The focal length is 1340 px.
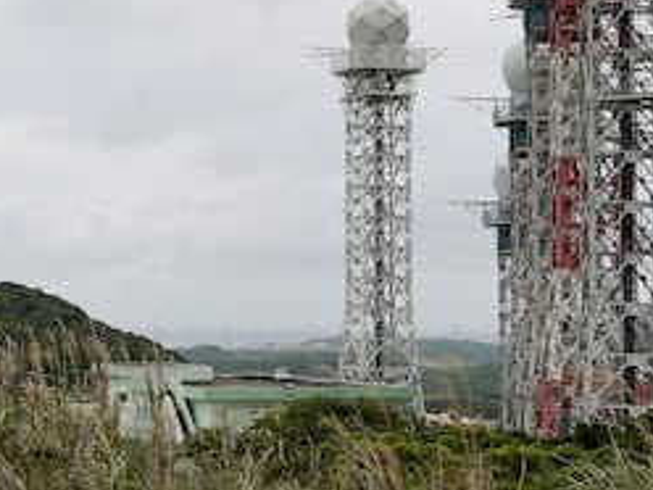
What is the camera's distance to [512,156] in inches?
2181

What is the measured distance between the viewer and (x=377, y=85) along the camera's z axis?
52.5 metres

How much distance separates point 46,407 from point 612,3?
31.0 m

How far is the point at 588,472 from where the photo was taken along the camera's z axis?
29.2ft

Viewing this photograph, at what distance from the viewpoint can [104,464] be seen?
7860mm

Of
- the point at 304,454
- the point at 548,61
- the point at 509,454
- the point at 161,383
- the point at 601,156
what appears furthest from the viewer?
the point at 548,61

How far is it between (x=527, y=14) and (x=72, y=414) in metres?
40.4

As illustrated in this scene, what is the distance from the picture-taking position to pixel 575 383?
122 ft

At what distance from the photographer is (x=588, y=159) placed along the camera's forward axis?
36727 millimetres

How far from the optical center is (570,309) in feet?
128

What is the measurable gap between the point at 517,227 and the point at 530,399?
1123cm

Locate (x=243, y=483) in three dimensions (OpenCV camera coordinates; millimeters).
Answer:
(-450, 1294, 7371)

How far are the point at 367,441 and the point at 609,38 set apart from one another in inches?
1230

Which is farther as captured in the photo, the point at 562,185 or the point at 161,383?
the point at 562,185

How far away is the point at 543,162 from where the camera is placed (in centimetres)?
4851

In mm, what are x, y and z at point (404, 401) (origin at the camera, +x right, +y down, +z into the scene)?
(1211, 2424, 20889)

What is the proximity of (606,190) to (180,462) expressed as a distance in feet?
99.0

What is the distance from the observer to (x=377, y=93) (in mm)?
52103

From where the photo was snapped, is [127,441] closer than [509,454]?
Yes

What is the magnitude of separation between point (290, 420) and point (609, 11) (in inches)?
995

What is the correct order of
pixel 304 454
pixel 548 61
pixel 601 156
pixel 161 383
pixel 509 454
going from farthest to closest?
1. pixel 548 61
2. pixel 601 156
3. pixel 509 454
4. pixel 304 454
5. pixel 161 383

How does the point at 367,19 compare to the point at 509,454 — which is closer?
the point at 509,454

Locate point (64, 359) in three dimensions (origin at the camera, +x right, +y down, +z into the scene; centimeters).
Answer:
(-171, 74, 882)
